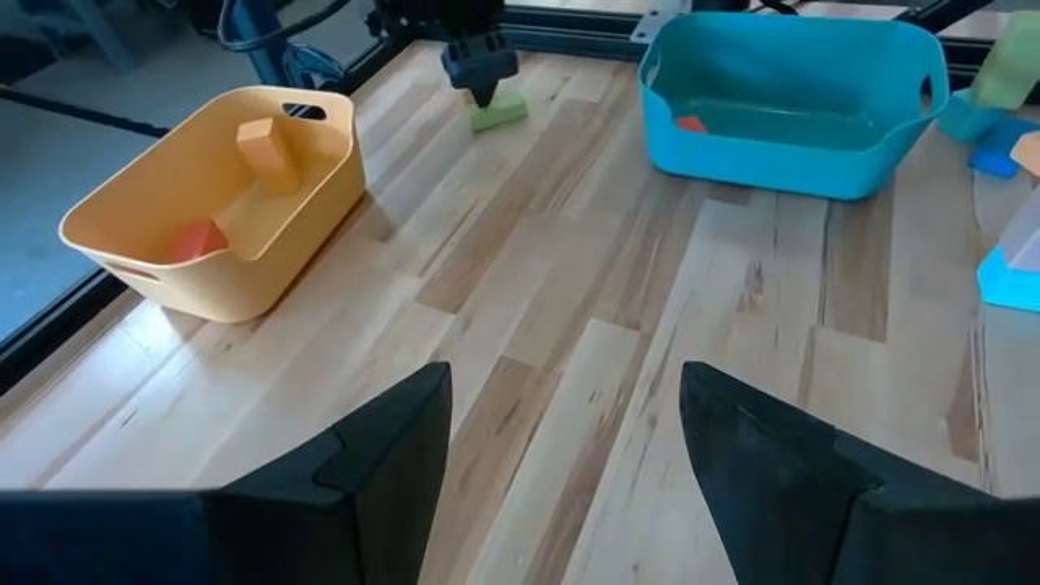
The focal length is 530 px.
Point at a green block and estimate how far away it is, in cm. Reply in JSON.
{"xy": [507, 108], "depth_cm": 52.0}
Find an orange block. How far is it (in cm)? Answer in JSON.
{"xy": [200, 238], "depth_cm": 41.1}
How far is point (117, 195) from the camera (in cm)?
39.0
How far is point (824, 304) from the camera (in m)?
0.34
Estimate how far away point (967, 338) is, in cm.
31.6
